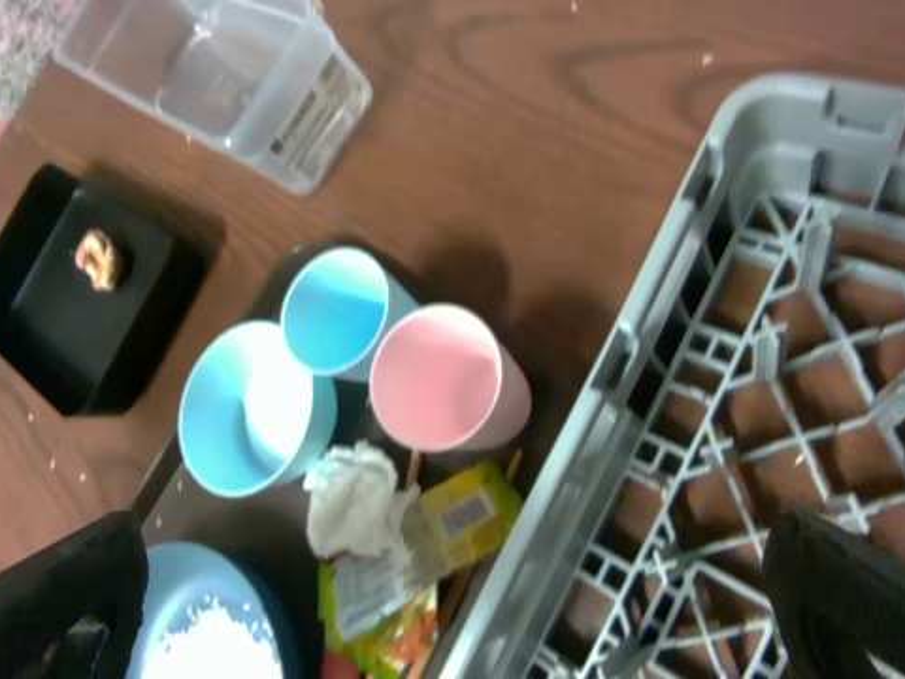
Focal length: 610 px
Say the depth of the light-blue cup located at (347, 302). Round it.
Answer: 40 cm.
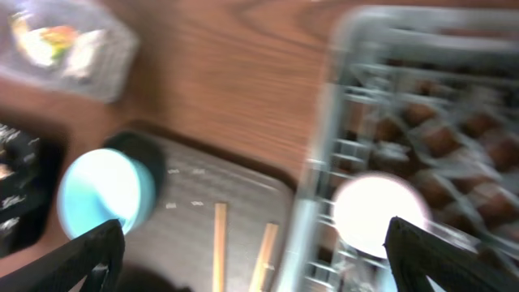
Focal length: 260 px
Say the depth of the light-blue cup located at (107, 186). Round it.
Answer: 37 cm.
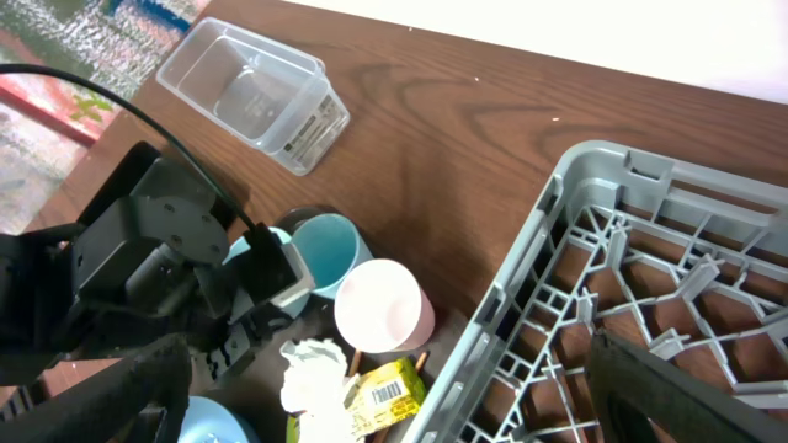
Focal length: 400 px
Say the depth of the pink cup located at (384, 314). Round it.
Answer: 34 cm.
